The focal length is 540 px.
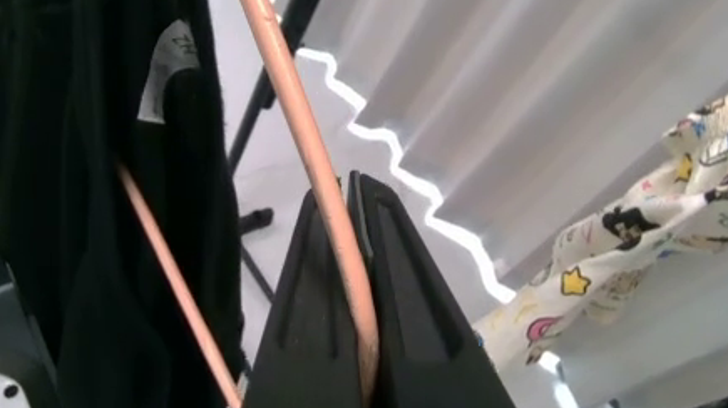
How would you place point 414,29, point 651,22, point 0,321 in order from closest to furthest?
point 0,321, point 651,22, point 414,29

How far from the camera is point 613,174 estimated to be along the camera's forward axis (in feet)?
4.165

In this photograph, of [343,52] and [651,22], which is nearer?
[651,22]

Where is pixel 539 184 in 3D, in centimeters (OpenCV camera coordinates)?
(44.0, -4.9, 143.6)

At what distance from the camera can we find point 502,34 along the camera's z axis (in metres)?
1.366

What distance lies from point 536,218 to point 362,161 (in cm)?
50.9

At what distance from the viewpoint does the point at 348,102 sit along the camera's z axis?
1.767m

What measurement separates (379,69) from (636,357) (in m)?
1.036

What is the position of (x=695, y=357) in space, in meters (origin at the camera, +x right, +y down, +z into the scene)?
(0.674, 0.315, 1.184)

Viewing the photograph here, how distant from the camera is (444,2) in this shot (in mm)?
1433

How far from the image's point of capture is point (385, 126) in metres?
1.747

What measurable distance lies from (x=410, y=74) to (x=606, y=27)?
0.563 metres

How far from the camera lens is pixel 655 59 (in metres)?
1.142

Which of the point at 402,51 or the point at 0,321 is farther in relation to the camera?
the point at 402,51

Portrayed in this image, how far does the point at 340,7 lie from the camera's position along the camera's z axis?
1.732 m

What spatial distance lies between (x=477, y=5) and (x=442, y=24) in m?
0.103

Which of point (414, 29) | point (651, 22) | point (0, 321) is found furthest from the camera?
point (414, 29)

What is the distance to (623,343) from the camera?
1.315 meters

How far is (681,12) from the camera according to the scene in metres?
1.075

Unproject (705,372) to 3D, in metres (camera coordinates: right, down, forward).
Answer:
(0.687, 0.342, 1.173)

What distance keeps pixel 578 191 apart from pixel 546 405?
545 millimetres

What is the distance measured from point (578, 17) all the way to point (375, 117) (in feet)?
2.191
